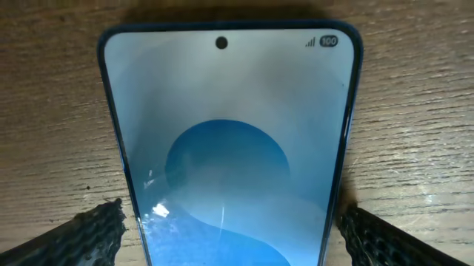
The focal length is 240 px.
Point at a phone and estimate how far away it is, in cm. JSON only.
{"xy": [231, 91], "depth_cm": 7.5}
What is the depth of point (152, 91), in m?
0.077
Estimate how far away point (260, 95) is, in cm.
7.4
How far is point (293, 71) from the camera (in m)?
0.071
